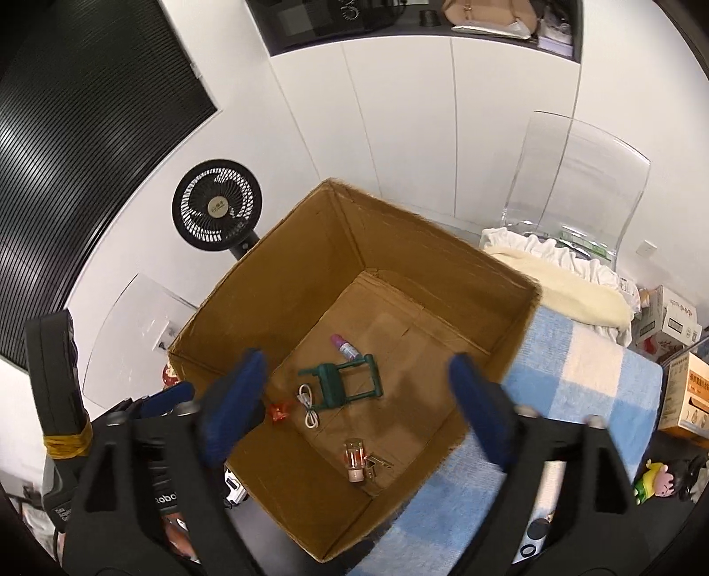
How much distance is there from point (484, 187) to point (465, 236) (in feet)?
1.162

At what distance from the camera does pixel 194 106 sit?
799mm

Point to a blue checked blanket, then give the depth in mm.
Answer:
(576,399), 287 mm

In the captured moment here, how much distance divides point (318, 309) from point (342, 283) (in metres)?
0.060

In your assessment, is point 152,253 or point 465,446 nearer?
point 465,446

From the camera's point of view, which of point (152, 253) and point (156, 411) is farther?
point (152, 253)

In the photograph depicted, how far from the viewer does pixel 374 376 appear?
1.251 feet

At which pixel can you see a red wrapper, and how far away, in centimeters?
(279,411), 37.3 centimeters

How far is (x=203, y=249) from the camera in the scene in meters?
0.592

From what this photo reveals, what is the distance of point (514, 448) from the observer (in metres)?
0.058

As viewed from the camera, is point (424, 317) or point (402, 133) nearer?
point (424, 317)

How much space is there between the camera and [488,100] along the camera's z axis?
697 mm

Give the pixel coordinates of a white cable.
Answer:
(309, 408)

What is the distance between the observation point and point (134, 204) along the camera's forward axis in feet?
2.499

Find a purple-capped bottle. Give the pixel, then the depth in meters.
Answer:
(344, 346), 0.407 meters

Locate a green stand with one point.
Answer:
[344,386]

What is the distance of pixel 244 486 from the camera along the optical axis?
162 millimetres

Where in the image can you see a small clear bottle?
(355, 461)

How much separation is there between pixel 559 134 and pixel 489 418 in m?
0.999

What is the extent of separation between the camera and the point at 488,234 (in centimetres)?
75.4

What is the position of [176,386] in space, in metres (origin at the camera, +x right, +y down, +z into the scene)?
(-0.154, 0.091, 0.185)

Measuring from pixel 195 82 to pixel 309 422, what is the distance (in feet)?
4.011

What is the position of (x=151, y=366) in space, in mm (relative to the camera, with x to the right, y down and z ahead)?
(-837, 353, 852)
